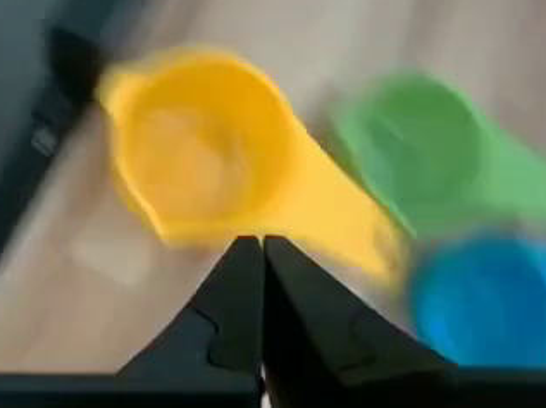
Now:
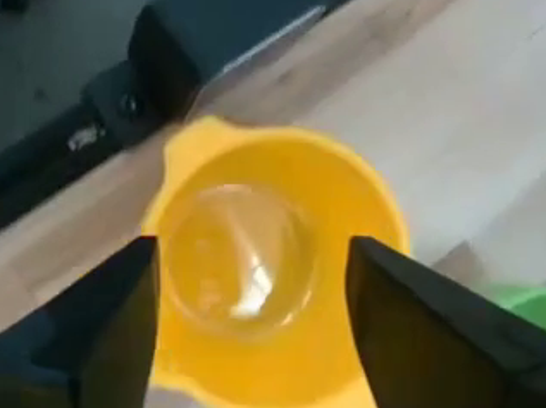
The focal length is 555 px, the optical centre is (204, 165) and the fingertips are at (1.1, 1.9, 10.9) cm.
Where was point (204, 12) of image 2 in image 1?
[86, 12]
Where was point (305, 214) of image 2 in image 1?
[212, 112]
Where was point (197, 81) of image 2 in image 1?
[101, 54]
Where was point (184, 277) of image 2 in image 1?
[161, 196]
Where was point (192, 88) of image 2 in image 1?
[100, 68]
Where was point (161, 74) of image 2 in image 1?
[75, 70]
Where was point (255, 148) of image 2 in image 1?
[163, 82]
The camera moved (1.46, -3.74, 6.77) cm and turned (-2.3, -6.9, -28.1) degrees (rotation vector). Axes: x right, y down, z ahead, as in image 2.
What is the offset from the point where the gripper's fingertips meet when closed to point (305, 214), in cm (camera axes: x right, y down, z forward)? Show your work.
In image 1: (212, 112)
Lens distortion: small
Corrected for the turn = (212, 112) rotated by (2.3, 6.9, 28.1) degrees = (307, 116)
Disparity in y = 116 - 214 = -98 px
Pixels from centre = 116 - 165 = -49 px
Depth = (focal length · move down - pixels from centre · move ahead) / disparity = (555 · (-3.74) - (-49) · 6.77) / (-98) = (-2075.7 - (-331.73)) / (-98) = -1743.97 / (-98) = 17.8 cm
Right of the camera = (x - centre x) · depth / focal length = (305 - 204) · 17.8 / 555 = 3.2 cm
Down from the camera = (y - centre y) · depth / focal length = (214 - 165) · 17.8 / 555 = 1.6 cm
From the fingertips = (right, down, depth) - fingertips = (3.2, 1.6, 17.8) - (1.1, 1.9, 10.9) = (2.1, -0.3, 6.9) cm
Would closing now pinch that exact spot? no
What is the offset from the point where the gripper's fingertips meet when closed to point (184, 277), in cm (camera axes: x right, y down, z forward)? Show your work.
In image 1: (161, 196)
Lens distortion: small
Corrected for the turn = (161, 196) rotated by (2.3, 6.9, 28.1) degrees = (221, 167)
Disparity in y = 167 - 277 = -110 px
Pixels from centre = 167 - 165 = 2 px
Depth = (focal length · move down - pixels from centre · move ahead) / disparity = (555 · (-3.74) - 2 · 6.77) / (-110) = (-2075.7 - 13.54) / (-110) = -2089.24 / (-110) = 19.0 cm
Right of the camera = (x - centre x) · depth / focal length = (184 - 204) · 19.0 / 555 = -0.7 cm
Down from the camera = (y - centre y) · depth / focal length = (277 - 165) · 19.0 / 555 = 3.8 cm
From the fingertips = (right, down, depth) - fingertips = (-0.7, 3.8, 19.0) - (1.1, 1.9, 10.9) = (-1.8, 1.9, 8.1) cm
Would closing now pinch that exact spot? no
